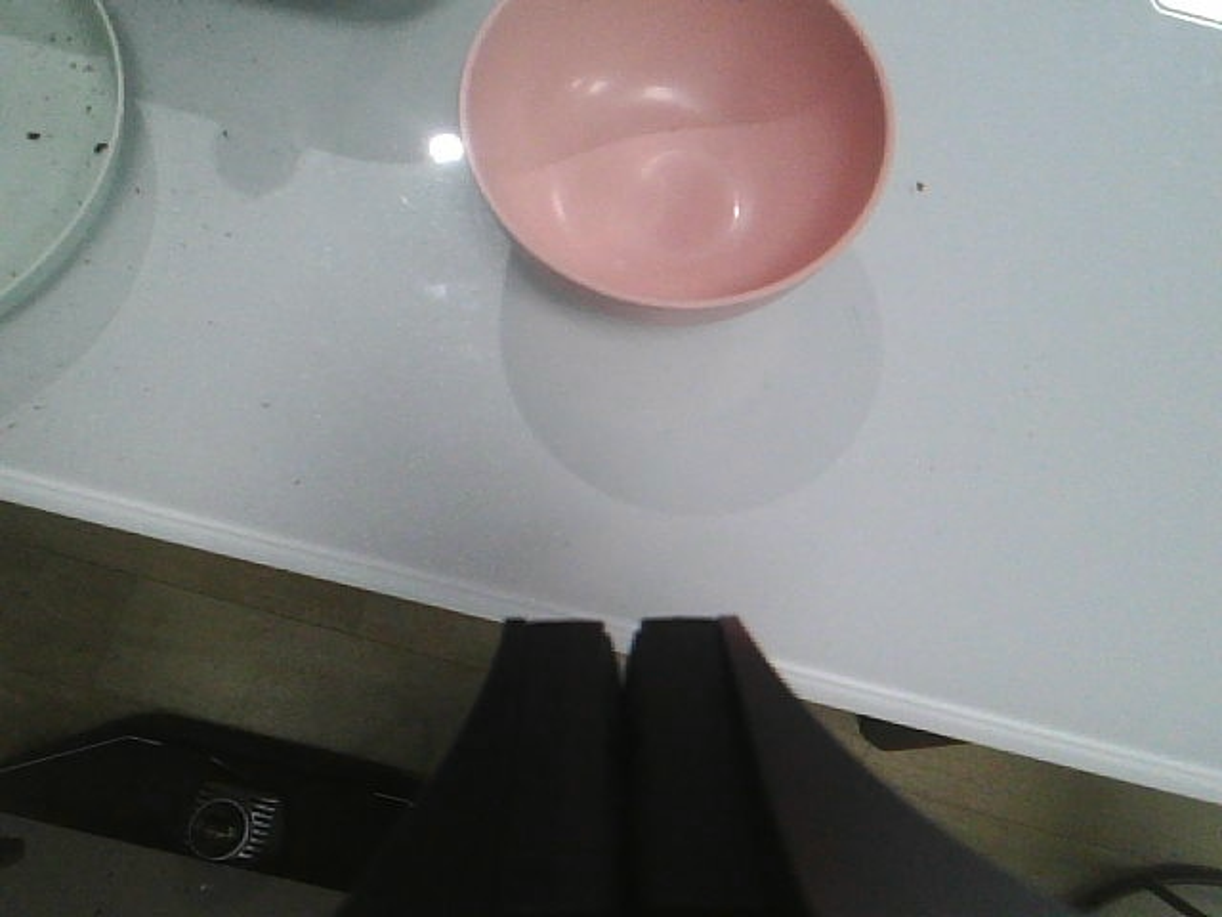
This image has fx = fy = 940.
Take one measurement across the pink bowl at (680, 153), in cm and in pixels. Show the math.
True span ≈ 12.9 cm
Edges: (468, 153), (886, 153)
Apparent span = 886 − 468 = 418 px
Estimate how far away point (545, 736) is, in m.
0.09
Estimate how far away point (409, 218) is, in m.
0.34
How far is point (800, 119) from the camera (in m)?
0.32
